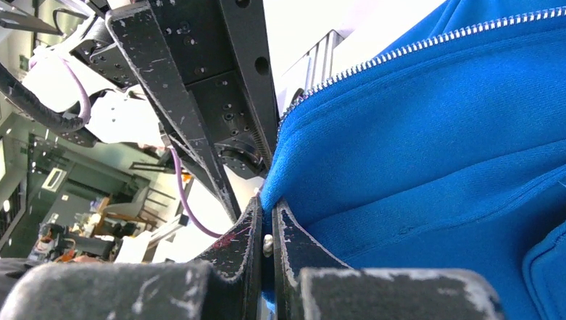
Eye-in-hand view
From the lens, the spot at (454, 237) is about 16.9 cm away.
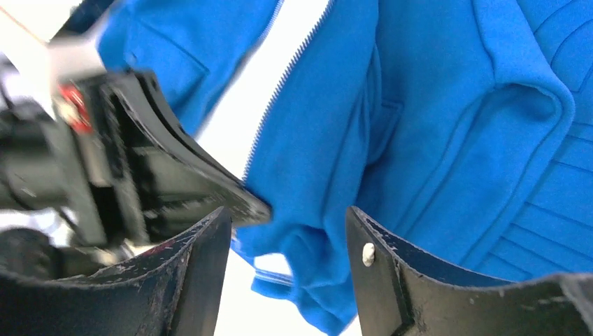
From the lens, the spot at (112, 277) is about 6.2 cm away.
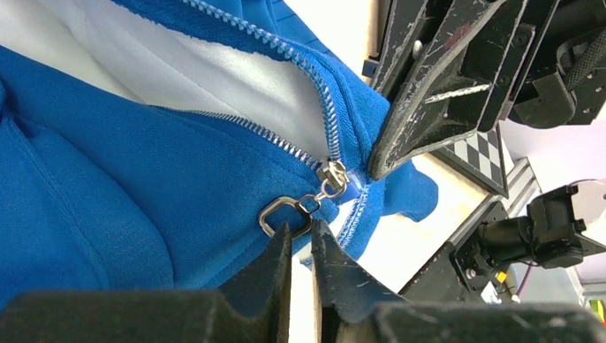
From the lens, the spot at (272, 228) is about 14.4 cm away.
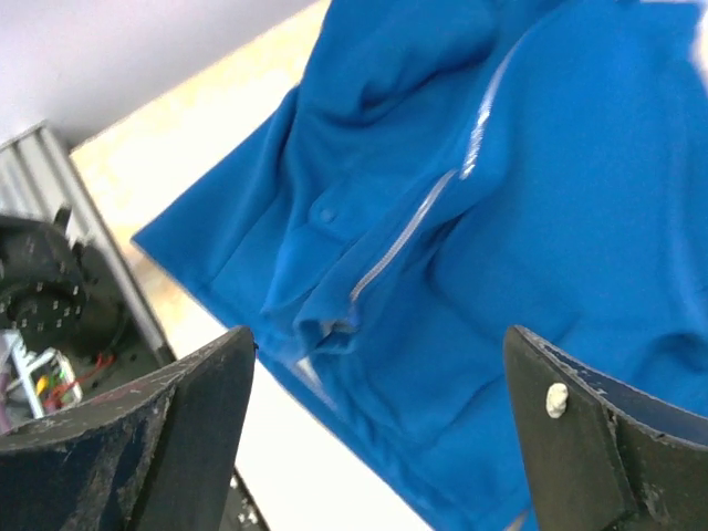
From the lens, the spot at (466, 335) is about 41.1 cm away.
